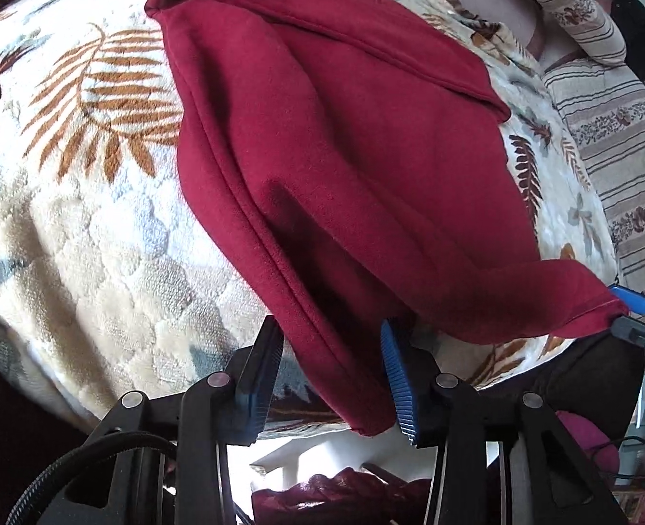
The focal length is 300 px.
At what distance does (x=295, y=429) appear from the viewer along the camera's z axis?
150 millimetres

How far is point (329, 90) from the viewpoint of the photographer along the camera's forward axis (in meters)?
0.182

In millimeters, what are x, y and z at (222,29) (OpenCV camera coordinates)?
(-69, -155, 145)

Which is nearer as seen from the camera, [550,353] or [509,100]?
[550,353]

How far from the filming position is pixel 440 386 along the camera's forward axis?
76 millimetres

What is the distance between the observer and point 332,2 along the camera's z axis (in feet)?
0.728

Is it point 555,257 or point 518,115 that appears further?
point 518,115

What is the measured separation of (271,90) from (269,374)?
11.8cm

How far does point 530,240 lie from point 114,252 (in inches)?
11.92

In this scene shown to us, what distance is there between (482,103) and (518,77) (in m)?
0.397

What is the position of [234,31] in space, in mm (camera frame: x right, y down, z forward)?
(-58, -149, 143)

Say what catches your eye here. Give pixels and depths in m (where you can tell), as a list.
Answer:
- red garment (334,156): 0.109 m
- striped pillow (570,7)

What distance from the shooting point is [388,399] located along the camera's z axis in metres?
0.119

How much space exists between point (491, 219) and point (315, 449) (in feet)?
1.674

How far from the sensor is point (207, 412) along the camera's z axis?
65 mm

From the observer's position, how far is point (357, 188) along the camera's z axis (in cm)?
10.7

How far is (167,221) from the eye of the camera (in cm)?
12.3

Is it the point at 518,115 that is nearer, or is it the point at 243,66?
the point at 243,66
